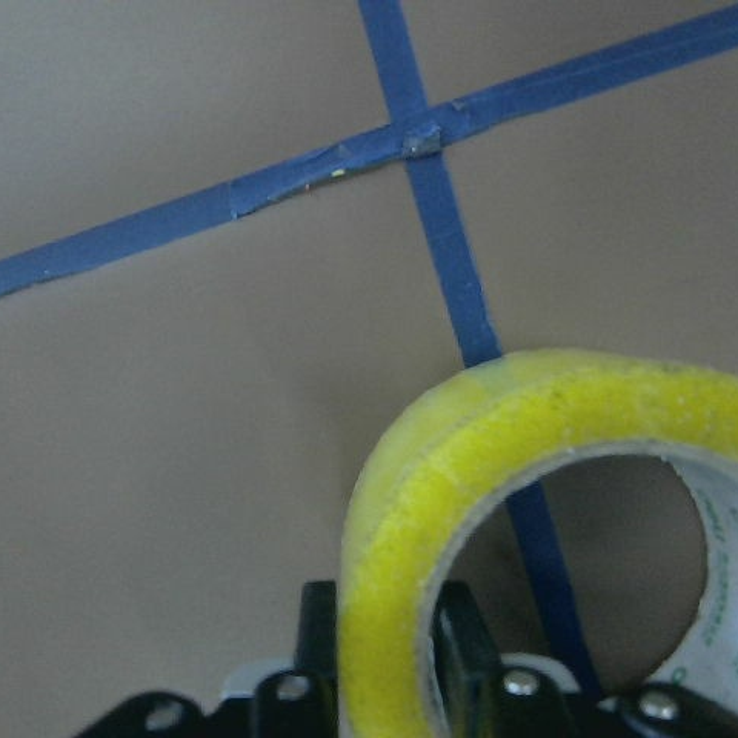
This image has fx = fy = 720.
Input: Tell me the distance from the camera to the tape @ <521, 415>.
Output: 129 millimeters.
Input: Based on this wrist cam shot, is the tape @ <521, 415> left of where the TCP is now? Yes or no?
Output: No.
Input: In the image, to point at the tape @ <521, 415>, up or down for the end effector?
Output: Up.
